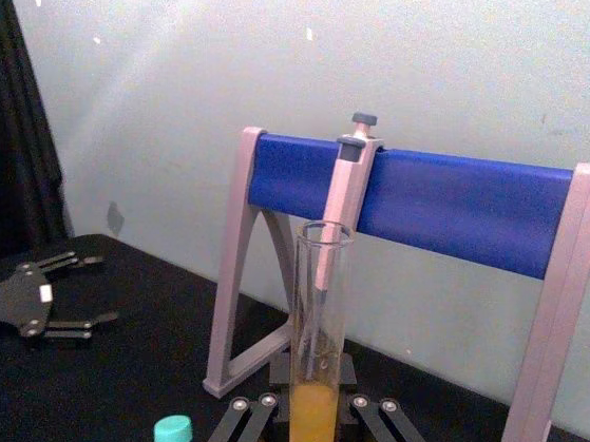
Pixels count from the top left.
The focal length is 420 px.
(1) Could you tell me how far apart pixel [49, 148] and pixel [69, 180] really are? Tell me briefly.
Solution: I'd say 7.9 cm.
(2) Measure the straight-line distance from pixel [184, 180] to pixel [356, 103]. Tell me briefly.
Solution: Straight line: 33.4 cm.
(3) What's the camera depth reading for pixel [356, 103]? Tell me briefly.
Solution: 44.0 cm or so.
